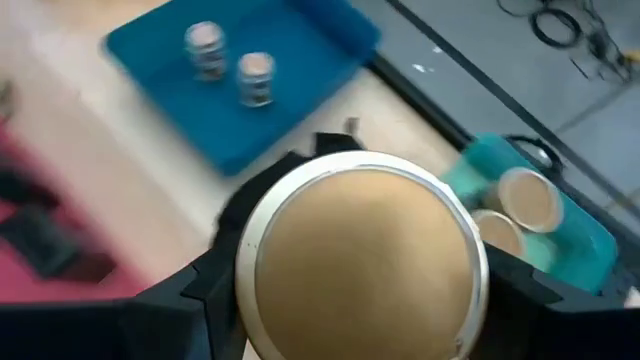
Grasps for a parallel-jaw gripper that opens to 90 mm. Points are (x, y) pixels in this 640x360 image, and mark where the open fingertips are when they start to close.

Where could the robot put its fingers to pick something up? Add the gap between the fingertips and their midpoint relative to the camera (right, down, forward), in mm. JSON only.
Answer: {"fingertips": [[229, 81], [278, 84]], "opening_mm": 56, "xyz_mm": [-76, -114, 371]}

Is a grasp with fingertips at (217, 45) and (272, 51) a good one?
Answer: No

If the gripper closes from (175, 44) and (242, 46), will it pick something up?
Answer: Yes

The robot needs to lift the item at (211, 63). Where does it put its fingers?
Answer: [[182, 56], [233, 52]]

